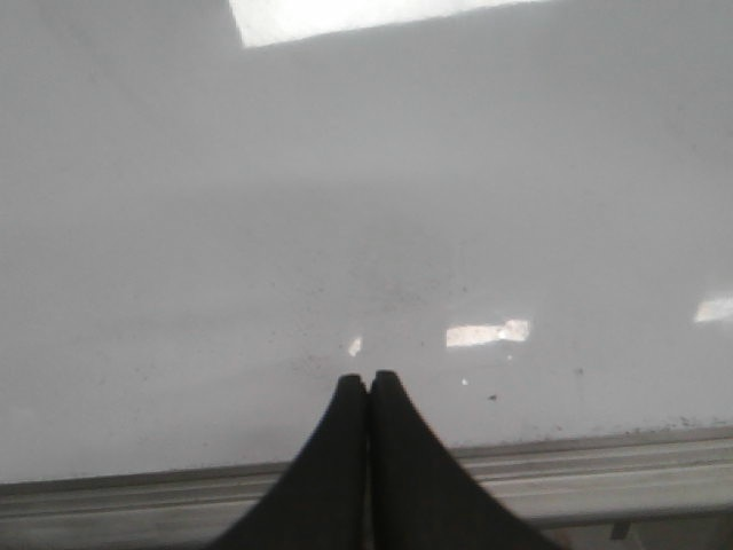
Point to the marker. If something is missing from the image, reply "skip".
skip

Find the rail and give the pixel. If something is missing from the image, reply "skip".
(493, 397)

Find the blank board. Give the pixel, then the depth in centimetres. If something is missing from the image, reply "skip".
(345, 206), 15.5 cm

